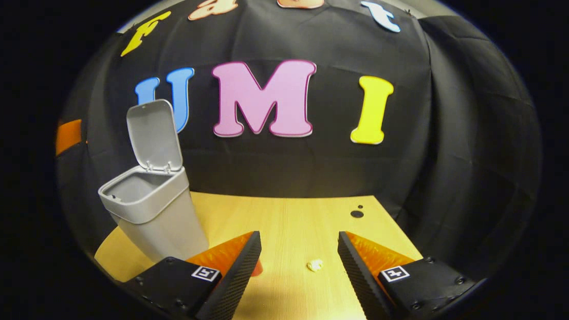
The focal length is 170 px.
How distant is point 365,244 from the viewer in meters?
0.102

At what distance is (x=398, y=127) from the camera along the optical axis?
586mm

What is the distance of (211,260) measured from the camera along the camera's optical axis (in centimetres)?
8.6

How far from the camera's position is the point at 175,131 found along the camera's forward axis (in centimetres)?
30.9

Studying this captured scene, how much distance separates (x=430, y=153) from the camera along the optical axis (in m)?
0.610

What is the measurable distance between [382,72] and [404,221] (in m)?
0.925

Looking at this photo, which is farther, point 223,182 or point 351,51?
point 223,182

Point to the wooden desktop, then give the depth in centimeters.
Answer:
(291,215), 60.1 centimeters

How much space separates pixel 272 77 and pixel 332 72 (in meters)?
0.213

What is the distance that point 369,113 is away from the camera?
559mm

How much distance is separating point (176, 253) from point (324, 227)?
48.1 cm

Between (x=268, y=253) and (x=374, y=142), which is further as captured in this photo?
(x=374, y=142)

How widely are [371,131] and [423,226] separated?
670 millimetres

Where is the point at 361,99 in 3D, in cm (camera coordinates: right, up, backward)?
(28.6, 26.4, -53.4)

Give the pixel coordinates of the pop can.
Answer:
[257, 268]

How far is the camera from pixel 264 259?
0.376 meters

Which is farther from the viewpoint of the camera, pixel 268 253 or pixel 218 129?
pixel 218 129

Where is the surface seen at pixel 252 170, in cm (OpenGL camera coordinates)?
(-13.2, -4.7, -65.7)

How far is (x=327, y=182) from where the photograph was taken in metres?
0.695

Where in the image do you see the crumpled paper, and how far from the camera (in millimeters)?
(315,266), 348 millimeters
